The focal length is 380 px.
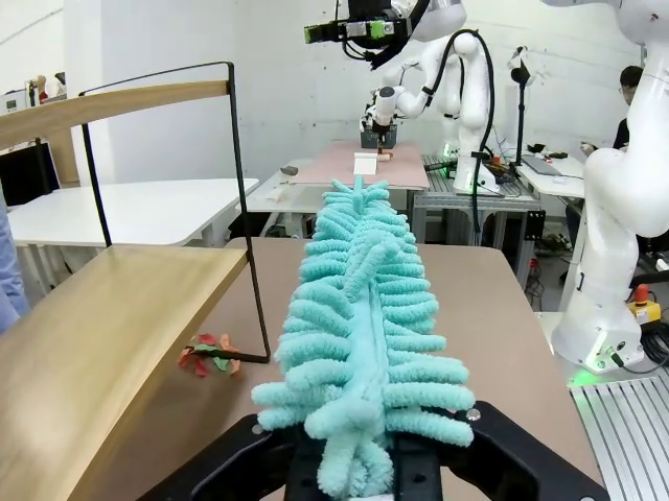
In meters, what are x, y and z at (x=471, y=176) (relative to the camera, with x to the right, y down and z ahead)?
(0.614, -0.358, 1.597)

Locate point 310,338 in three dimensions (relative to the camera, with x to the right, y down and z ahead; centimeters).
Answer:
(-0.7, 2.4, 11.1)

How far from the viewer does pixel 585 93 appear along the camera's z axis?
2.543 m

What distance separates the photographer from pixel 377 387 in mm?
97

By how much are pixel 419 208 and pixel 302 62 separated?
196.3 centimetres

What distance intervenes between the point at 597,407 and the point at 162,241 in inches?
38.86

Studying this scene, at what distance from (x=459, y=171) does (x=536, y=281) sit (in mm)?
1157

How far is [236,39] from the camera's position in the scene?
9.081 feet

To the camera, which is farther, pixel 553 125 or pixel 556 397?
pixel 553 125

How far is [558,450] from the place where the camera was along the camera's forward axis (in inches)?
12.52

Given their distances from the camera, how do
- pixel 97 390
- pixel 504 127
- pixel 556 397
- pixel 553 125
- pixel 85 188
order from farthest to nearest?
pixel 553 125, pixel 504 127, pixel 85 188, pixel 556 397, pixel 97 390

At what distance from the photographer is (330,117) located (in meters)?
3.056

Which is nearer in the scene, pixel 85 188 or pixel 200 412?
pixel 200 412

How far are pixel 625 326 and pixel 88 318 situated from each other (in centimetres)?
81.2

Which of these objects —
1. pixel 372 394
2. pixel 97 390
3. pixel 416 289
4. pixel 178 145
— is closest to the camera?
pixel 372 394

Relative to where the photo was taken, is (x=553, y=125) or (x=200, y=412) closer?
(x=200, y=412)

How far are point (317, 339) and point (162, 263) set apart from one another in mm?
325

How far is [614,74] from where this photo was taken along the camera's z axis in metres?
2.424

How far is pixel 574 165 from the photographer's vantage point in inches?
77.84

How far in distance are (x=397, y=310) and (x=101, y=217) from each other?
425 millimetres

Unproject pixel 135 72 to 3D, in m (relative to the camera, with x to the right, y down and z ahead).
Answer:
(-1.008, -0.932, 1.569)

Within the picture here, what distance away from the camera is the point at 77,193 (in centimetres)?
141.4

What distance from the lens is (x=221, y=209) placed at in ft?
3.450
